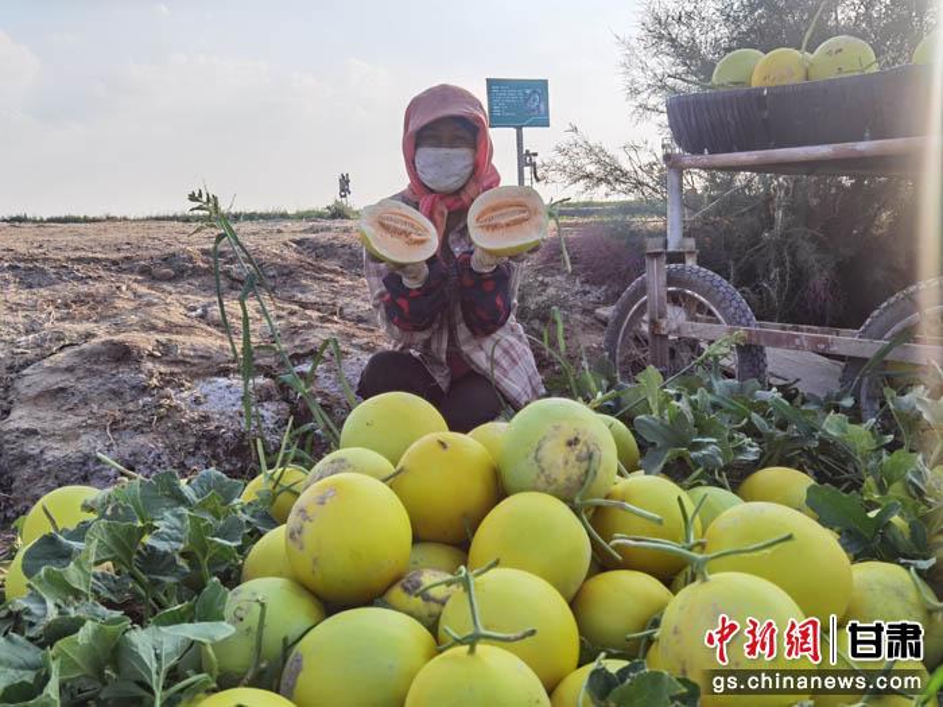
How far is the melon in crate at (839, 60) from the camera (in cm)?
390.0
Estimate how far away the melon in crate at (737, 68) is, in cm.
425.8
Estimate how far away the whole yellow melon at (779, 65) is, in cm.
393.2
